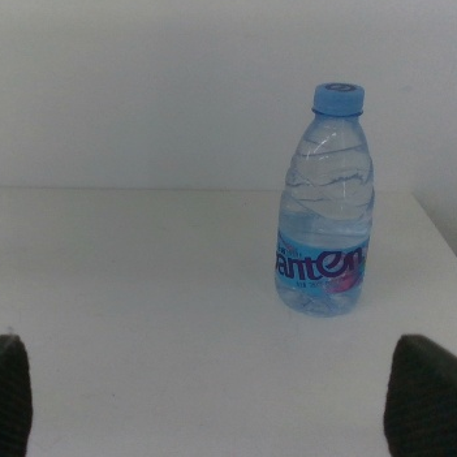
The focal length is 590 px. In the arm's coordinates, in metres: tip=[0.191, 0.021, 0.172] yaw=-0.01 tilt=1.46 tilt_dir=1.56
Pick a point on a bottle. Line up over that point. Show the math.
Bottle: at (327, 198)
Where the gripper would land: below the picture
Gap right in the picture: about 0.096 m
Gap up in the picture: about 0.277 m
Picture right, in the arm's axes = (cos(yaw), sin(yaw)) = (cos(-0.01), sin(-0.01)) = (1.000, -0.010)
Picture up, in the arm's axes = (-sin(yaw), cos(yaw)) = (0.010, 1.000)
Move = gap right * picture right + gap up * picture up = 0.096 * (1.000, -0.010) + 0.277 * (0.010, 1.000) = (0.099, 0.276) m
Goal = tip + move = (0.191, 0.021) + (0.099, 0.276) = (0.290, 0.297) m
Length of the move = sqrt(0.099^2 + 0.276^2) = 0.293 m
Lined up before the move (within 0.02 m)? 0.293 >= 0.02, so no
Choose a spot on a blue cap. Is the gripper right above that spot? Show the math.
Blue cap: at (339, 96)
Where the gripper would land: below the picture
Gap right in the picture: about 0.095 m
Gap up in the picture: about 0.283 m
Picture right, in the arm's axes = (cos(yaw), sin(yaw)) = (cos(-0.01), sin(-0.01)) = (1.000, -0.010)
Picture up, in the arm's axes = (-sin(yaw), cos(yaw)) = (0.010, 1.000)
Move = gap right * picture right + gap up * picture up = 0.095 * (1.000, -0.010) + 0.283 * (0.010, 1.000) = (0.098, 0.282) m
Goal = tip + move = (0.191, 0.021) + (0.098, 0.282) = (0.289, 0.303) m
Length of the move = sqrt(0.098^2 + 0.282^2) = 0.299 m
Lined up (within 0.02 m)? 0.299 >= 0.02, so no
